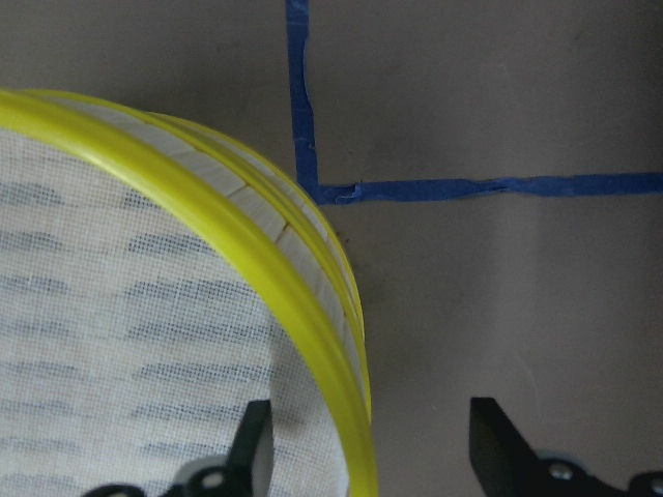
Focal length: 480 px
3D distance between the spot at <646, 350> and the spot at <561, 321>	4.7 cm
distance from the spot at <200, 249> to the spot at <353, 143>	10.4 cm
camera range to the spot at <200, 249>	14.7 cm
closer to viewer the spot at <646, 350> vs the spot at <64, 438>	The spot at <64, 438>
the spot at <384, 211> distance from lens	23.0 cm
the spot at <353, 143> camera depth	22.4 cm
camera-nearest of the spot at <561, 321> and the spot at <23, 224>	The spot at <23, 224>
